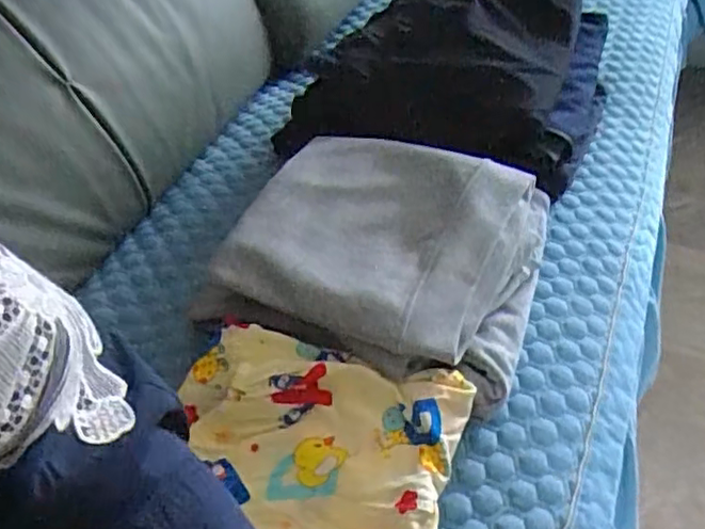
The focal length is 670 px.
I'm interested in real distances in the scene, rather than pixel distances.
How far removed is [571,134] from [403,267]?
276mm

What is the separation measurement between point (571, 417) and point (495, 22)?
449mm

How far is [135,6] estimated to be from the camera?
780mm

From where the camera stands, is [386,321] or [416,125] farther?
[416,125]

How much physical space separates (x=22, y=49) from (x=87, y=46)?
0.273 feet

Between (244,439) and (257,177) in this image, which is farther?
(257,177)

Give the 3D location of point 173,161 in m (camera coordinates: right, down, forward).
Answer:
(-0.213, -0.123, 0.810)

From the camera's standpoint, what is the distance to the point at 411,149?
0.686 m

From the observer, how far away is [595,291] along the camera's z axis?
66.8 cm

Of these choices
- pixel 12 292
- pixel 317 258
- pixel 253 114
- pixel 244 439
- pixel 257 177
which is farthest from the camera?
pixel 253 114

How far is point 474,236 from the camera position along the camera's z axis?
23.49 inches

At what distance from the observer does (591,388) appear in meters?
0.589

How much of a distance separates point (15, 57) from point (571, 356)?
23.42 inches

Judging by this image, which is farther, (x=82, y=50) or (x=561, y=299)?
(x=82, y=50)

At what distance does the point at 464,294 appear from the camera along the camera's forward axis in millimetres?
570

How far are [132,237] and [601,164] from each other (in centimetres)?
55.0

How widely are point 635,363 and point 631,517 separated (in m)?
0.159

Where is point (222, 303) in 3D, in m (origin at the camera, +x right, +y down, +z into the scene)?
(-0.121, 0.037, 0.629)

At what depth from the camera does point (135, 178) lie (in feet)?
2.504

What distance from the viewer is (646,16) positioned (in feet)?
3.657

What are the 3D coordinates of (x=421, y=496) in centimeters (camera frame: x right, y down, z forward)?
(5.1, 16.8, 47.9)

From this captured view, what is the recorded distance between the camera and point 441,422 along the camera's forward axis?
51.1 centimetres

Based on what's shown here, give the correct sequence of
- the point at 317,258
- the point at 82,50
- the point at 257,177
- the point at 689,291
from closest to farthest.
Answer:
1. the point at 317,258
2. the point at 82,50
3. the point at 257,177
4. the point at 689,291
